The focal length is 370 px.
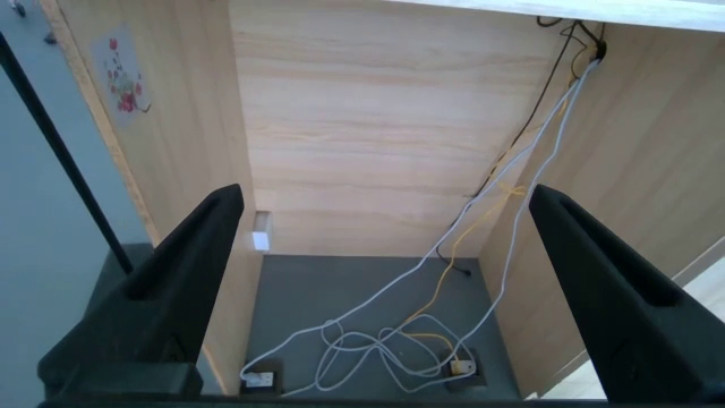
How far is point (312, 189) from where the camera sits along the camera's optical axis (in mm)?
995

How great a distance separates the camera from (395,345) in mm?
1043

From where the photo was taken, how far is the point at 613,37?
72.7cm

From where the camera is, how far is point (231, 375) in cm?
84.3

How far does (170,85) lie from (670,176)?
730 mm

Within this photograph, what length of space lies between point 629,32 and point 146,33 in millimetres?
786

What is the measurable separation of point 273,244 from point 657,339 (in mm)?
1099

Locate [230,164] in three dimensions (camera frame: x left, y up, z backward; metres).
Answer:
(0.249, 0.106, -0.724)

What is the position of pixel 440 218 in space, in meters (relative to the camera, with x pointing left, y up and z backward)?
(-0.219, 0.008, -1.107)

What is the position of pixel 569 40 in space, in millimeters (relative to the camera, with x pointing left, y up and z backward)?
(-406, 360, -761)

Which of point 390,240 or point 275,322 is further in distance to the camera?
point 390,240

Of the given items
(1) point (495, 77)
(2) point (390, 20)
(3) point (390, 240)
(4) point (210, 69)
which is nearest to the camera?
(4) point (210, 69)

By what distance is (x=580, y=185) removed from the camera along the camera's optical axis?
804 mm

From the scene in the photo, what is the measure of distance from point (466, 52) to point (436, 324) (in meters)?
0.701

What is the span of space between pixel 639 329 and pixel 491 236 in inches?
44.30

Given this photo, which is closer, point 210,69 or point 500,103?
point 210,69

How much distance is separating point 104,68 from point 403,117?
64.2cm

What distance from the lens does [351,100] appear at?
0.825 meters

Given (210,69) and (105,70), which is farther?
(210,69)

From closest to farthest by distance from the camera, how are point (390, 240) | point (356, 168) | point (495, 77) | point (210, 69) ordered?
point (210, 69) < point (495, 77) < point (356, 168) < point (390, 240)

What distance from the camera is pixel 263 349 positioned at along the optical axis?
0.992 metres

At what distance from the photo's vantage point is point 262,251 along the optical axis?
111.9 centimetres

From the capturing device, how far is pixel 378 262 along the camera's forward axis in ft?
3.890
